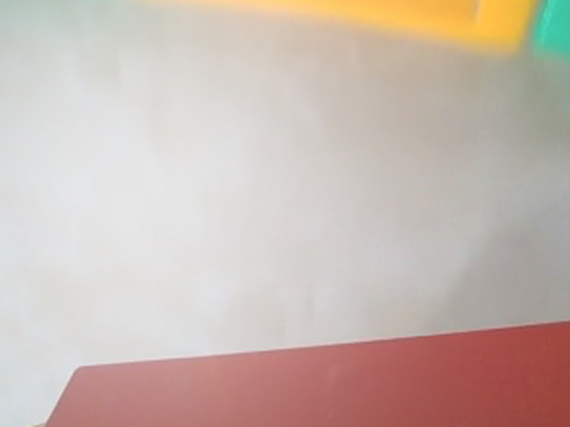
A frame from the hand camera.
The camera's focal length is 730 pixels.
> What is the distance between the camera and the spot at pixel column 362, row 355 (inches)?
About 3.3 in
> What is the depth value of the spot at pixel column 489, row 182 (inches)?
About 8.9 in
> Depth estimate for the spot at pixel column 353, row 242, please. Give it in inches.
About 9.1 in
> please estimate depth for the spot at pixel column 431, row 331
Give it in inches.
About 8.9 in
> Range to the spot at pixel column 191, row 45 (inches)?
About 9.5 in
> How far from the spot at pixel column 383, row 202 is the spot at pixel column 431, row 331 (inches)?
About 1.7 in
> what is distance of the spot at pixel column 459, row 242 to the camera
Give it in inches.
About 8.9 in
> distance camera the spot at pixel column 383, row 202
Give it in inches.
About 9.1 in
